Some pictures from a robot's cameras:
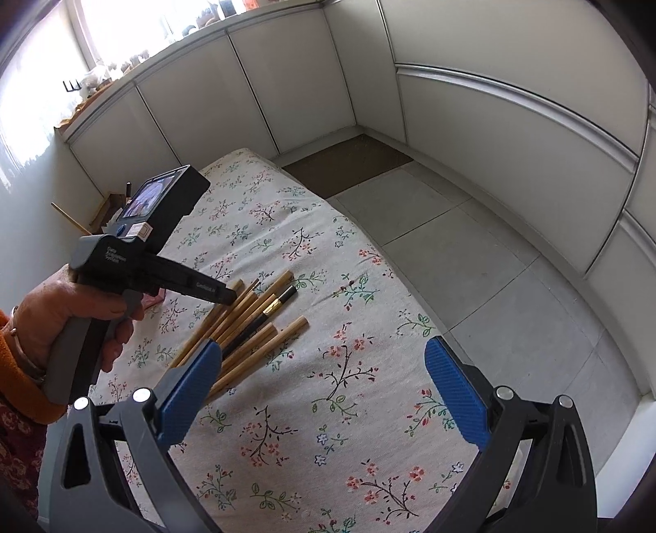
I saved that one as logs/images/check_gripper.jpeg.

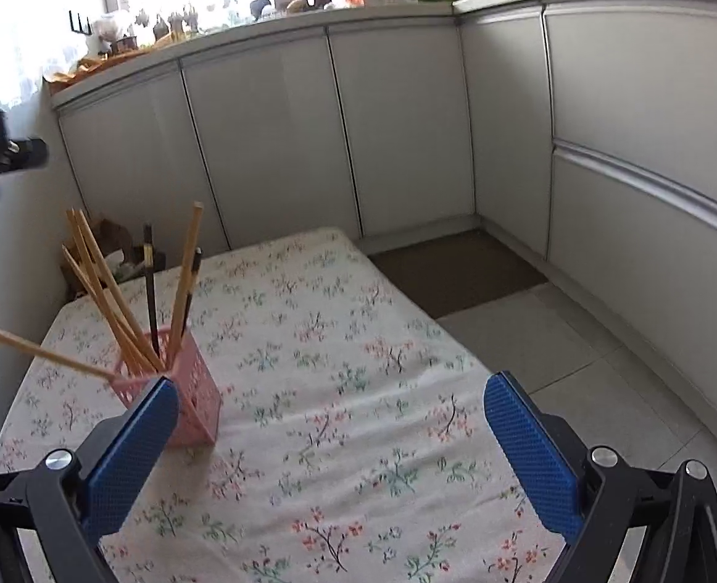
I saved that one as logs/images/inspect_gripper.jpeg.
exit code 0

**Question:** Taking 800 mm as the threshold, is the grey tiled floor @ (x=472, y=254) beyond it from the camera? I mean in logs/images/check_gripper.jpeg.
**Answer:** Nope

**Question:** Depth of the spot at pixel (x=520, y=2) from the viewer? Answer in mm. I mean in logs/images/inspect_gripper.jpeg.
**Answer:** About 622 mm from the camera.

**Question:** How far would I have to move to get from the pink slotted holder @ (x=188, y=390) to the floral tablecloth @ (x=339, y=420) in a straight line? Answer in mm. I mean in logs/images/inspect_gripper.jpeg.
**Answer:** Best guess: 139 mm.

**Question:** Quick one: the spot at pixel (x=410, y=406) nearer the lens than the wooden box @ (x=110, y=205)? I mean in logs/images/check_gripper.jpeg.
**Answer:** Yep

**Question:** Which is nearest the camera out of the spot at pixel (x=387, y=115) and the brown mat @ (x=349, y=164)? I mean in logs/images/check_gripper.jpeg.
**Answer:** the spot at pixel (x=387, y=115)

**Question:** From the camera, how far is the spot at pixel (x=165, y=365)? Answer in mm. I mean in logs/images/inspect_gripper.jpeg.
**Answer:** Close to 315 mm.

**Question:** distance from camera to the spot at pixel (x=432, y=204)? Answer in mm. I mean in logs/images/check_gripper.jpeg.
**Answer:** 721 mm.

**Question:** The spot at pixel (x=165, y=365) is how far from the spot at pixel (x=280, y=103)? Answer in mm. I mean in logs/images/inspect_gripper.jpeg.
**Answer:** Looks like 819 mm.

